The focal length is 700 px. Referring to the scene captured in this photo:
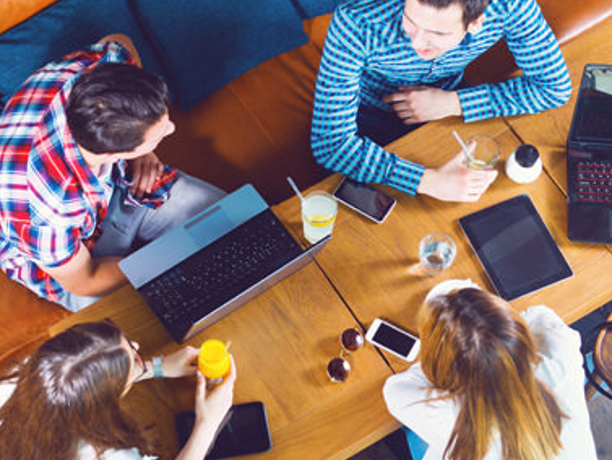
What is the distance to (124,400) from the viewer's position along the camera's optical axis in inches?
62.5

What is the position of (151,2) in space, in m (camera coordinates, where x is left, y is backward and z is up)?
(0.45, -2.16, 0.67)

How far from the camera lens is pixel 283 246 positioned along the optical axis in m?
1.66

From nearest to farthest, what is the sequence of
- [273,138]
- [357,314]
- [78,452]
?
[78,452] < [357,314] < [273,138]

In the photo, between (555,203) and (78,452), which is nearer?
(78,452)

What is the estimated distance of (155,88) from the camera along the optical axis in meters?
1.70

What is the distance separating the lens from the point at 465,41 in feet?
6.19

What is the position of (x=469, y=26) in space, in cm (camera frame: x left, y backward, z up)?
(-40, -169, 49)

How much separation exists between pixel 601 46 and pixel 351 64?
2.35 feet

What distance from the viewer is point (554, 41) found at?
1808 mm

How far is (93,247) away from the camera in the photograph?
79.5 inches

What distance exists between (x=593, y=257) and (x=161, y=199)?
3.89ft

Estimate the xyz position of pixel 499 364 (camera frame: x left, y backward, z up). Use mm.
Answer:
(-360, -1279, -251)

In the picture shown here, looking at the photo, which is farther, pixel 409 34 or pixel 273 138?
pixel 273 138

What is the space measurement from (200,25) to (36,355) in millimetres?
1194

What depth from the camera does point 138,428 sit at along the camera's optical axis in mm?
1470

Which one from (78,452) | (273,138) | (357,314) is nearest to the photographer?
(78,452)

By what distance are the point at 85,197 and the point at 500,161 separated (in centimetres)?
103

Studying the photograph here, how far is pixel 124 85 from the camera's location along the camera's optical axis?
5.46 feet

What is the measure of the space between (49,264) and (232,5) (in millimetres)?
984

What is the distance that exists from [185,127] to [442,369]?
4.28 feet

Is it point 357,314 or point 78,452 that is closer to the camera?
point 78,452

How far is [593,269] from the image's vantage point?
5.38 ft
